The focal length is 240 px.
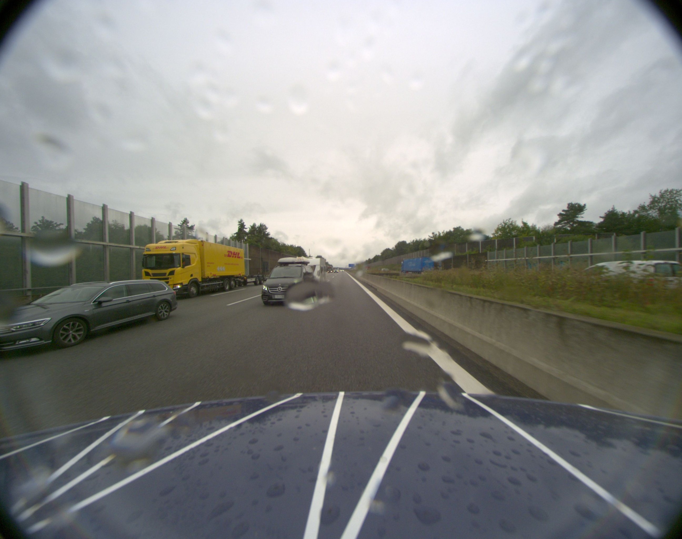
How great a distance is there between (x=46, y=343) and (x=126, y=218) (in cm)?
1677

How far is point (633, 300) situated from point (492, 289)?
285 centimetres

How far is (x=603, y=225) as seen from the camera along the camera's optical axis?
191 feet

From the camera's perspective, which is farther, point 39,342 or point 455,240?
point 455,240

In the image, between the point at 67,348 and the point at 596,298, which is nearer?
the point at 596,298

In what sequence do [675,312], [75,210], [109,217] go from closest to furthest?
[675,312] < [75,210] < [109,217]

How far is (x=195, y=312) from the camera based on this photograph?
1057 centimetres

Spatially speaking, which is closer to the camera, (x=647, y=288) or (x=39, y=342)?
(x=647, y=288)

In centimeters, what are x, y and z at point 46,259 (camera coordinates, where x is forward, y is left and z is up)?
(3088, 3819, 164)

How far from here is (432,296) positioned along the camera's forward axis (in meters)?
6.33

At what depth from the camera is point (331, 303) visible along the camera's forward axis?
11589 millimetres

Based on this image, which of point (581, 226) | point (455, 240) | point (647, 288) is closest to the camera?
point (647, 288)

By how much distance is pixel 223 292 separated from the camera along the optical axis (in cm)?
2015

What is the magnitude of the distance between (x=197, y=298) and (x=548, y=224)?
275 feet

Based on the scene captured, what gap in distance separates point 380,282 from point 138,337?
11.9 metres

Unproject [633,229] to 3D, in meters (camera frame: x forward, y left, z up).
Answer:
(56.42, -68.53, 9.98)

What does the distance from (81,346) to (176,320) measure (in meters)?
3.20

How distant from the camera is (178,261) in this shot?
16.9 meters

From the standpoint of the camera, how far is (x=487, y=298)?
5925 millimetres

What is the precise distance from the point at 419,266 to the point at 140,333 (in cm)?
4815

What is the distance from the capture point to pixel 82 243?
14.1 metres

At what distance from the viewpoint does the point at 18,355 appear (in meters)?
5.40

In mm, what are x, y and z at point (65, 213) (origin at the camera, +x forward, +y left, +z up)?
(13843, 15982, 3405)
